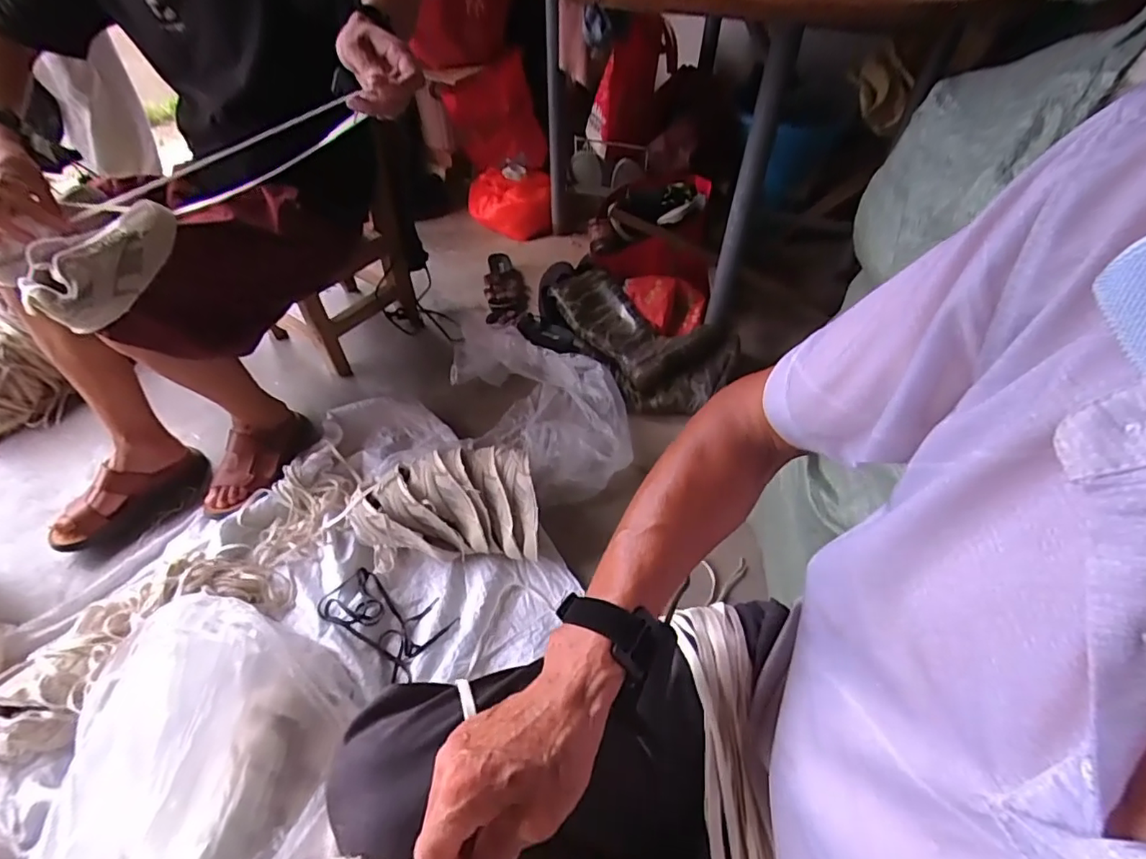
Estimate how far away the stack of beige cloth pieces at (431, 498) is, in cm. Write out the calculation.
Edge pixels: (348, 512), (539, 510)
Physical size ≈ 34.7 cm
Size in pixels = sqrt((539 - 348)^2 + (512 - 510)^2) = 191 px
Focal length ≈ 560 px
Distance from the camera = focal length * physical size / size in pixels = 560 * 34.7 / 191 = 101.7 cm
